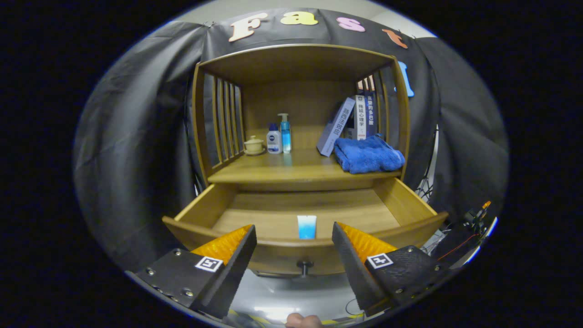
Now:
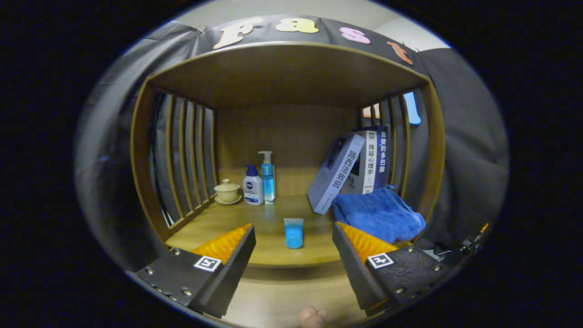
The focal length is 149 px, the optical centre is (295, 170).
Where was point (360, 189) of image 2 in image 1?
[355, 137]
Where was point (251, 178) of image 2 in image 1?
[273, 132]
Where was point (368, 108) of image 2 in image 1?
[360, 82]
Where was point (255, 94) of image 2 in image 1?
[274, 73]
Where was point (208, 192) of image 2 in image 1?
[238, 148]
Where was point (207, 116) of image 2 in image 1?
[236, 91]
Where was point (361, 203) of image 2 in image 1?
[354, 144]
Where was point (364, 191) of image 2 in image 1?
[358, 138]
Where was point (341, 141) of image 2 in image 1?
[339, 104]
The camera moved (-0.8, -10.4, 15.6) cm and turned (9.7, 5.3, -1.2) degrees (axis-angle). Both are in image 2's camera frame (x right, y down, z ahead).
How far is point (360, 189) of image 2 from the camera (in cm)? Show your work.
Match in image 1: (355, 137)
Lens distortion: too large to triangulate
Depth by eye ≈ 39.6 cm
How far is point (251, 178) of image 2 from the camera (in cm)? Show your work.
Match in image 1: (273, 132)
Lens distortion: too large to triangulate
Depth by eye ≈ 44.2 cm
